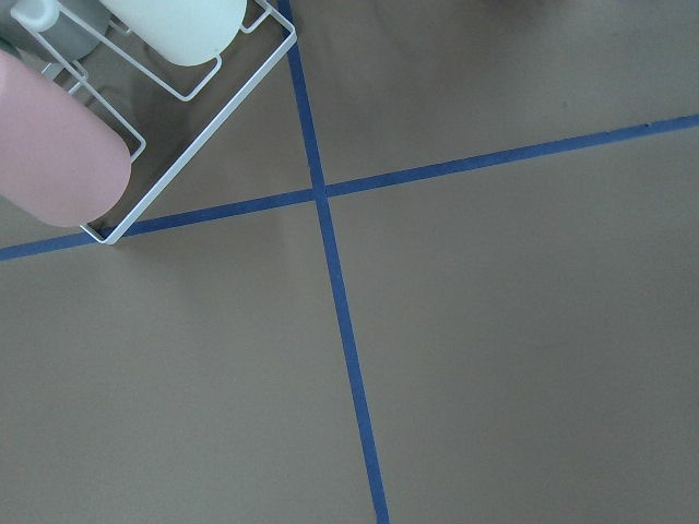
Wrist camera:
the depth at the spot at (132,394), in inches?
Roughly 15.5 in.
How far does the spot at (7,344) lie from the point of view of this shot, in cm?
Estimated at 39.7 cm.
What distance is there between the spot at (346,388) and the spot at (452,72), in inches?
Somewhere around 10.4 in.
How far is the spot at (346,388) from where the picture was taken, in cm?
About 39.3 cm.
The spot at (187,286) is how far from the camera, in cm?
39.8 cm from the camera.
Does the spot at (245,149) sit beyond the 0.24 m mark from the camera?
Yes
